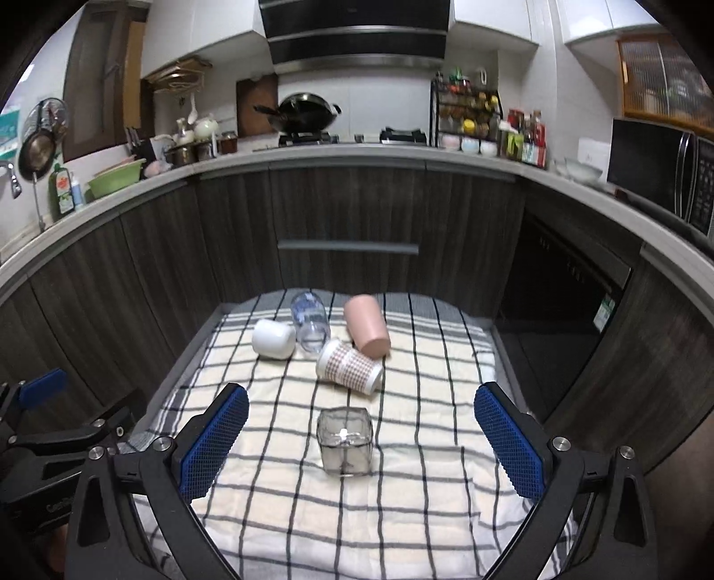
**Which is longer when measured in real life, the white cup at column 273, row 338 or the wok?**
the wok

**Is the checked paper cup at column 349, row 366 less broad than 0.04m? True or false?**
false

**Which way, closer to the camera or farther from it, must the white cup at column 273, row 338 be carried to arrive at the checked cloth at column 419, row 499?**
closer

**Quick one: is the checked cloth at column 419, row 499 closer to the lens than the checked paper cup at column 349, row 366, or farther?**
closer

